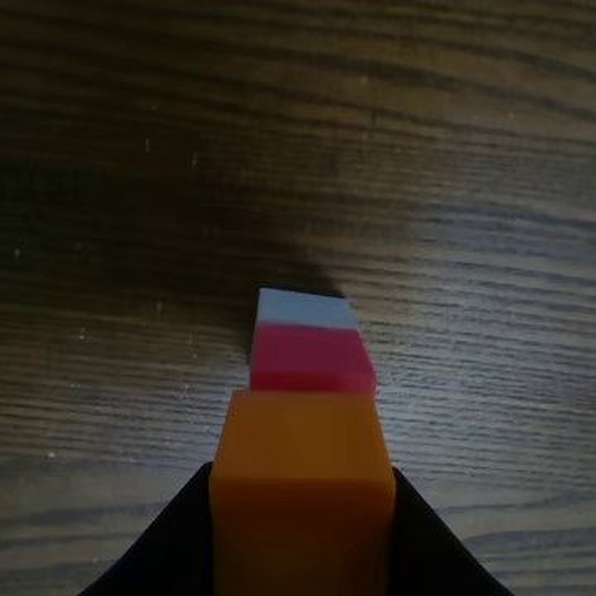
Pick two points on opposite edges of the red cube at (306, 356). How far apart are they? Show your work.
Actual size ~ 2.4 cm
Endpoints: (252, 355), (368, 359)
Size in pixels = sqrt((368 - 252)**2 + (359 - 355)**2) = 116 px
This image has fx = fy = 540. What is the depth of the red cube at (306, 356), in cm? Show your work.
Depth = focal length * actual size / size in pixels = 540 * 2.4 / 116 = 11.2 cm
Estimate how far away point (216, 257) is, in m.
0.152
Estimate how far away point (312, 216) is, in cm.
15.0
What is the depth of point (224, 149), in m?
0.145
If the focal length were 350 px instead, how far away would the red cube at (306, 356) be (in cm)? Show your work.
Depth = focal length * actual size / size in pixels = 350 * 2.4 / 116 = 7.2 cm
